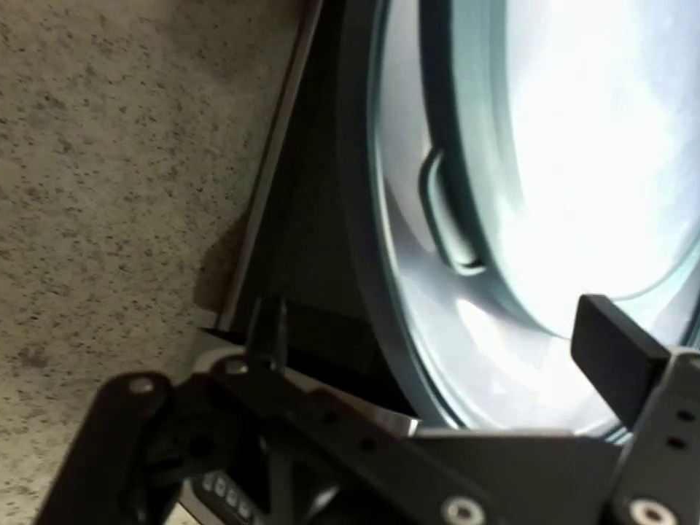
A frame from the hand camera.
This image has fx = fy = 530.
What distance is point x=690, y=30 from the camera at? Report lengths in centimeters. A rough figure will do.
Approximately 21 centimeters.
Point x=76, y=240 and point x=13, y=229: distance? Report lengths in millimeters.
Roughly 36 millimeters.
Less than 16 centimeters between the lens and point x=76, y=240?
No
